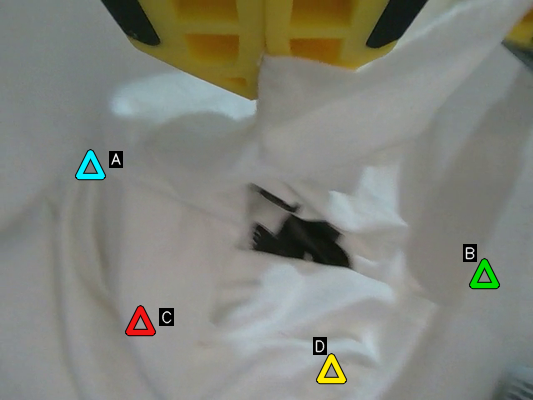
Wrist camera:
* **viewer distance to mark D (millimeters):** 269
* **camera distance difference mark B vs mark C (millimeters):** 216
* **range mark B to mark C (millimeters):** 397
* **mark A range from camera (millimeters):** 211
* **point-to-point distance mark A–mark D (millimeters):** 240
